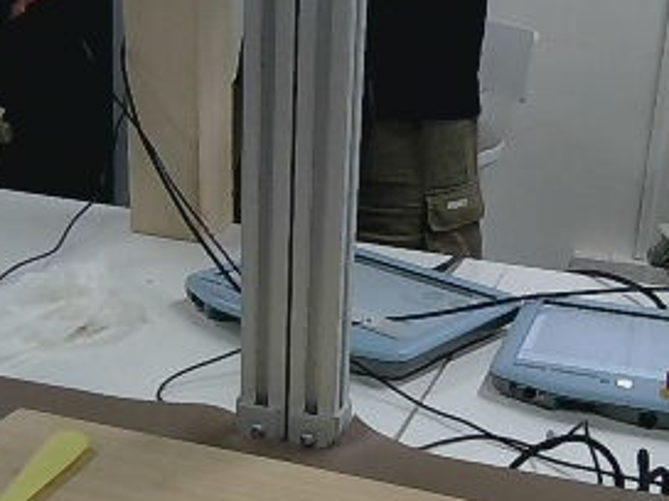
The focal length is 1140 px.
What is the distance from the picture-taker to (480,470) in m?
0.68

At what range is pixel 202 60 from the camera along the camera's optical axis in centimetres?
136.6

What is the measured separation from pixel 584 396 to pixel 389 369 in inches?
7.13

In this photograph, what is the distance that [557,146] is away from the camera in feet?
8.41

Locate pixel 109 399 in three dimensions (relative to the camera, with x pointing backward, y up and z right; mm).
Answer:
(-759, -98, -146)

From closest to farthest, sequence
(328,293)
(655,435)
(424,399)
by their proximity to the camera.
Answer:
(328,293) → (655,435) → (424,399)

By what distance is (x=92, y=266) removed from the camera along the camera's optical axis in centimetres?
120.6

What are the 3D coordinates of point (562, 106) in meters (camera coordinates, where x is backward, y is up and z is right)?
(-2.532, 0.323, 0.509)

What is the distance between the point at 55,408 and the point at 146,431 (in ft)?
0.24

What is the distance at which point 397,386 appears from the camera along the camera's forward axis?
3.399 ft

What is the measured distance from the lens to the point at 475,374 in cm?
106.4

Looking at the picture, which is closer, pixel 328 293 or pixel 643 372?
pixel 328 293

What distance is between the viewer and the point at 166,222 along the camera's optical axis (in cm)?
142.0

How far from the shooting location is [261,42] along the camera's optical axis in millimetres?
634

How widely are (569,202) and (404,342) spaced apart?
161.6 cm

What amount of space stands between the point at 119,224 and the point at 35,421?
0.78 metres

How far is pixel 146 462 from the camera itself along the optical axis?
2.144 feet

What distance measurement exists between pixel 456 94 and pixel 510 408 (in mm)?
762

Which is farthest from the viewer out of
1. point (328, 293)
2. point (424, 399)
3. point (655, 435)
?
point (424, 399)

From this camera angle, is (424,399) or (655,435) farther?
(424,399)

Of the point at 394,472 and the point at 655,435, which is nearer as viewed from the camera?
the point at 394,472

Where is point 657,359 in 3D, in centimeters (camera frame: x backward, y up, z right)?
(-104.0, -10.2, 30.3)

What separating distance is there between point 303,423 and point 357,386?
0.34 metres
